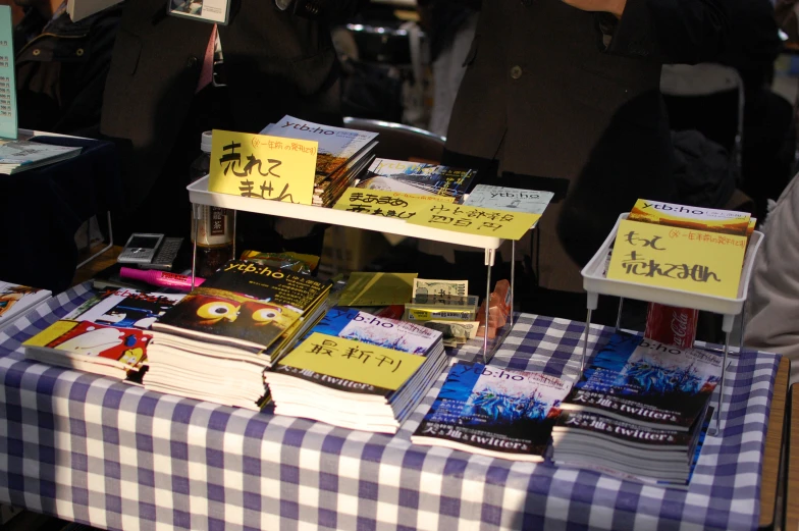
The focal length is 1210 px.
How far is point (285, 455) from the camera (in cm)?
140.0
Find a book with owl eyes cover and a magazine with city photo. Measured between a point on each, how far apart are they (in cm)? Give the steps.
Book with owl eyes cover: pixel (241, 309), depth ≈ 151.2 cm
Magazine with city photo: pixel (647, 383), depth ≈ 143.0 cm
Difference across the image ≈ 50.0 cm
Depth difference = 151.2 - 143.0 = 8.2 cm
Distance = sqrt(difference across the image^2 + depth difference^2) = sqrt(50.0^2 + 8.2^2) = 50.7 cm
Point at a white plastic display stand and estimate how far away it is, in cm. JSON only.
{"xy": [358, 222], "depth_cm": 152.2}
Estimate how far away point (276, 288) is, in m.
1.571
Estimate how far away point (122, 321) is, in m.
1.589
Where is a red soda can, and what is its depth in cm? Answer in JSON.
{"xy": [672, 325], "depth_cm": 152.8}
